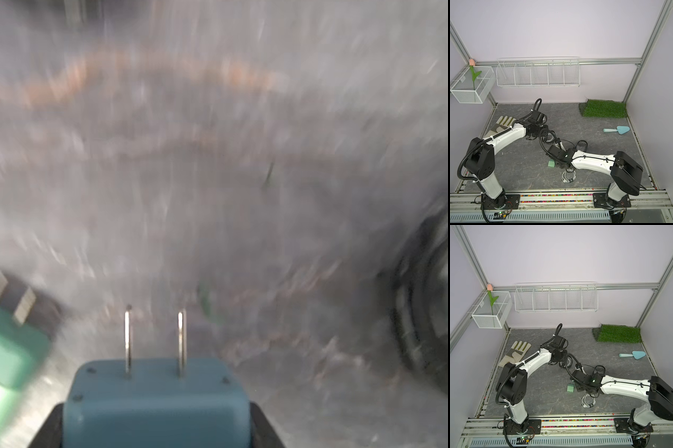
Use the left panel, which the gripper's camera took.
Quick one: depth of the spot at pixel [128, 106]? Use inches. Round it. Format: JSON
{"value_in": 6}
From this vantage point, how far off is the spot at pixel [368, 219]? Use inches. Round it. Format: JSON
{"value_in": 7}
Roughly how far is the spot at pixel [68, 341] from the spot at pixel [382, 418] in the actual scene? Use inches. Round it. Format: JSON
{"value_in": 6}
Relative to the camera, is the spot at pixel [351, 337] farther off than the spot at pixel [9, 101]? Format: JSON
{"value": true}
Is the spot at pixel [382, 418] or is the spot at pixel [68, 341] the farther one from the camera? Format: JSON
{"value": "spot at pixel [382, 418]"}
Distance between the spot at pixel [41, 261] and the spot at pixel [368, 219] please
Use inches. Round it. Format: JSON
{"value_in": 6}
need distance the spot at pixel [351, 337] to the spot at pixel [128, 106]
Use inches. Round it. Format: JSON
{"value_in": 6}
